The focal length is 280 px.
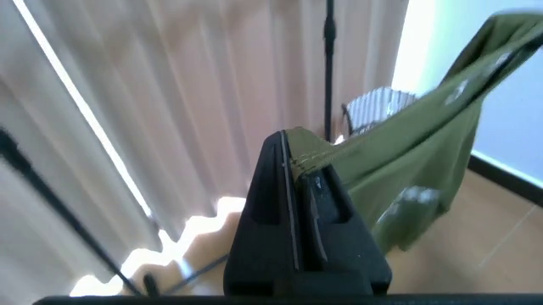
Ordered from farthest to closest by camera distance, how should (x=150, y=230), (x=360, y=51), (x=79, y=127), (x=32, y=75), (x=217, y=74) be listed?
(x=360, y=51) > (x=150, y=230) > (x=217, y=74) > (x=79, y=127) > (x=32, y=75)

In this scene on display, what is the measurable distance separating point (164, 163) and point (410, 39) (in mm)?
1268

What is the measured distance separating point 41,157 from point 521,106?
66.71 inches

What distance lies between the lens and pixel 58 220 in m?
0.851

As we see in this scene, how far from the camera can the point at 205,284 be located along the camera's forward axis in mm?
1041

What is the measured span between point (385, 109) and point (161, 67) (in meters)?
0.899

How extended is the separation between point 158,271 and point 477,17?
163.9 cm

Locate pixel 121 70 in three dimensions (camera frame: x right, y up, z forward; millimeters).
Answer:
(-406, 223, 759)

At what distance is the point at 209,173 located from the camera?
1122 mm

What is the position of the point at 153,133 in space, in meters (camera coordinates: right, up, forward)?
(-0.376, 0.060, 0.903)

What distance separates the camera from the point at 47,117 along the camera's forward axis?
724 millimetres

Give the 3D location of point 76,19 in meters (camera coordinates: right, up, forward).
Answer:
(-0.457, 0.315, 0.653)

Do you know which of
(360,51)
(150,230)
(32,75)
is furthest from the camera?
(360,51)

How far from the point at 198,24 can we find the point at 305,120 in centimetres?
64.6

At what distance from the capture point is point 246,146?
3.826 ft

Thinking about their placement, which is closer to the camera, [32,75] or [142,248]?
[32,75]

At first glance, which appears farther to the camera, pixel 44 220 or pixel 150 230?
pixel 150 230

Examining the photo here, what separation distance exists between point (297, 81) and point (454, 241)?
880 millimetres

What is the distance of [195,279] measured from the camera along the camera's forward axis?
1.058 metres

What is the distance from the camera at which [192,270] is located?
3.578 feet

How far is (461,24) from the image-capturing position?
45.73 inches

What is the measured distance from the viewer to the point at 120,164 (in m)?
0.879

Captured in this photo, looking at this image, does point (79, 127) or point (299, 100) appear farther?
point (299, 100)
